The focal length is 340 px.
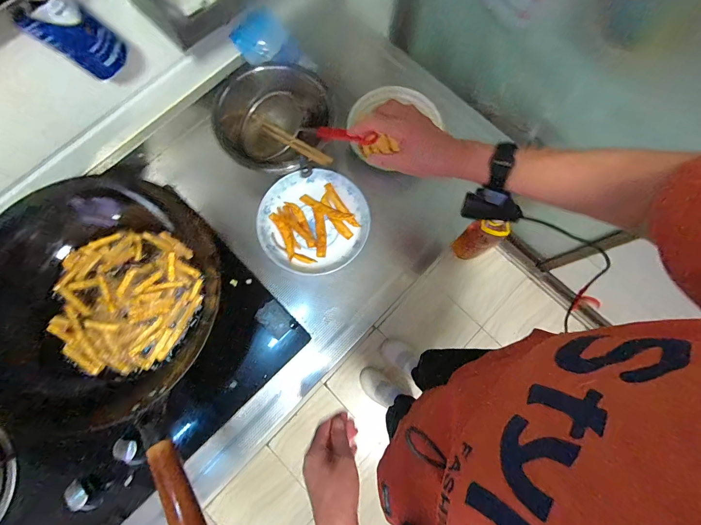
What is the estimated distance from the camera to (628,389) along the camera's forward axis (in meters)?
0.21

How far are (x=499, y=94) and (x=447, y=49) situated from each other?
0.19m

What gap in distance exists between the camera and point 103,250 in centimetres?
52.3

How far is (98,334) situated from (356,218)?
1.448 ft

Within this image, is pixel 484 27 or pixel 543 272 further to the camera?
pixel 543 272

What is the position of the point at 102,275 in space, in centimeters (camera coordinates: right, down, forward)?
(-37.9, 2.0, 51.6)

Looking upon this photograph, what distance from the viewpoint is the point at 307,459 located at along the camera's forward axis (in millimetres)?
404

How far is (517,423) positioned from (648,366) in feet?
0.32

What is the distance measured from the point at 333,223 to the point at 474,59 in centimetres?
67.3

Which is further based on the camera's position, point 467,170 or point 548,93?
point 548,93

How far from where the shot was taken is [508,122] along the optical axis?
98.2cm

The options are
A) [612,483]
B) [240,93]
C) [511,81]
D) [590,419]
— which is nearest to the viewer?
[612,483]

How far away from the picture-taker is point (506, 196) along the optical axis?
0.41 metres

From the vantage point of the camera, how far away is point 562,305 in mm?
1353

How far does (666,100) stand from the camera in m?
0.76

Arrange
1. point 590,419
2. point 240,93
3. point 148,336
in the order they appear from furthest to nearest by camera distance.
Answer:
point 240,93 → point 148,336 → point 590,419

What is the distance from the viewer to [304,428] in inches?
51.12

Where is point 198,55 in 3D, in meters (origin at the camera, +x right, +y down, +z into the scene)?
(-0.274, -0.371, 0.607)

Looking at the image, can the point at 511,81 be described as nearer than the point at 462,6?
No

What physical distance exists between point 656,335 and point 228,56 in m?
0.73

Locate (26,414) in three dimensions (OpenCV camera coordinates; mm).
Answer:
(-531, 249, 554)

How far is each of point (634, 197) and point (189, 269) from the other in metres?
0.57

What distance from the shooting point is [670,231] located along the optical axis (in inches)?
13.15
